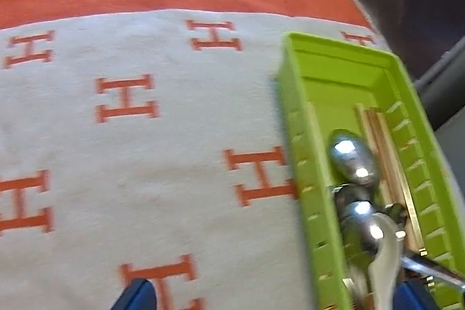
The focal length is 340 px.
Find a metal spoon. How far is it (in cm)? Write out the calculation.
Position in the image: (352, 157)
Opposite edges: (335, 130), (373, 192)
Span in the image = sqrt((373 - 335)^2 + (192 - 130)^2) = 73 px
Physical span ≈ 6.0 cm
Distance = focal length * physical span / span in the image = 340 * 6.0 / 73 = 27.9 cm
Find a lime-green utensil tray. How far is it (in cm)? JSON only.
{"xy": [324, 76], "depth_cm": 30.5}
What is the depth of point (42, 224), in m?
0.18
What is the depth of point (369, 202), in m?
0.24
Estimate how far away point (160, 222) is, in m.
0.21
